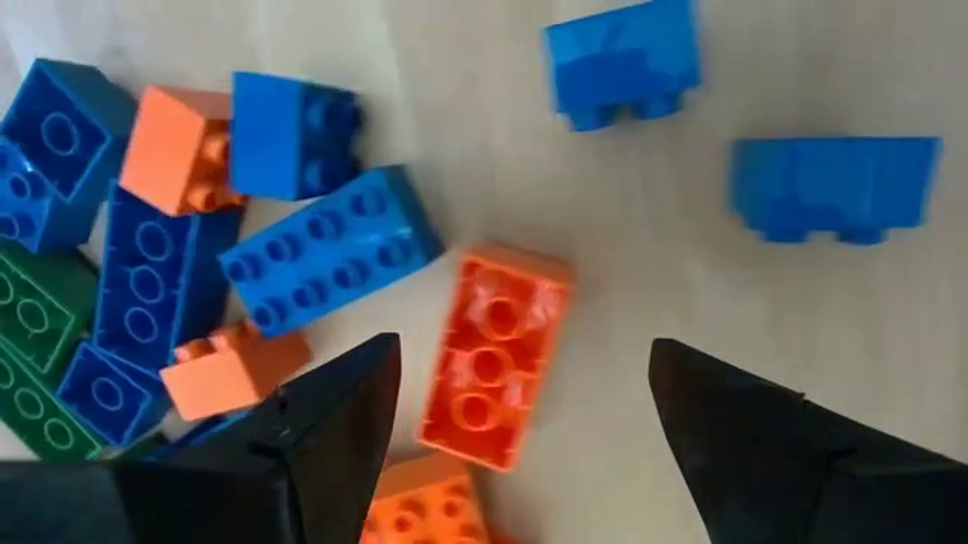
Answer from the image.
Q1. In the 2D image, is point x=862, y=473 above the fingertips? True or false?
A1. False.

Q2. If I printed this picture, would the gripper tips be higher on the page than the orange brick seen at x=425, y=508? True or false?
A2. True.

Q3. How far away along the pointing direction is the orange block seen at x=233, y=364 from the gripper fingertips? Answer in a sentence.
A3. Along where the gripper points, the separation between its tips and the orange block seen at x=233, y=364 is 3.7 cm.

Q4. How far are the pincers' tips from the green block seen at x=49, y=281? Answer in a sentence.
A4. The green block seen at x=49, y=281 is located 18.1 cm from the end effector's fingertips.

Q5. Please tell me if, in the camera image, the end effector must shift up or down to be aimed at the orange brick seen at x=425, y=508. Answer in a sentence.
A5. As shown by the wrist cam, the gripper reaches the orange brick seen at x=425, y=508 in aim by moving down.

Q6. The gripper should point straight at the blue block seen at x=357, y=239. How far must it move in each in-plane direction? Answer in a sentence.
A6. To line the gripper up with the blue block seen at x=357, y=239, it should move 4.8 cm to the left and 1.7 cm up.

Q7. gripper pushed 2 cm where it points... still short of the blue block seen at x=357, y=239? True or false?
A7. true

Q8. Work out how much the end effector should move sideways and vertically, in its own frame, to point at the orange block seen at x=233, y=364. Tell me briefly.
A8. Go 9.0 cm to the left and 2.3 cm down.

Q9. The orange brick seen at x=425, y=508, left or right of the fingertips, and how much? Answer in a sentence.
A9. Centering the tool tip on the orange brick seen at x=425, y=508 calls for a sideways translation of 3.1 cm to the left.

